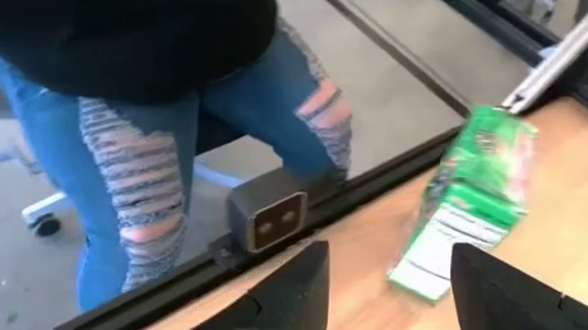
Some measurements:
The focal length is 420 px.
(1) Fingertips: closer than 20 cm to the green cereal box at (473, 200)? (yes/no)
Solution: Yes.
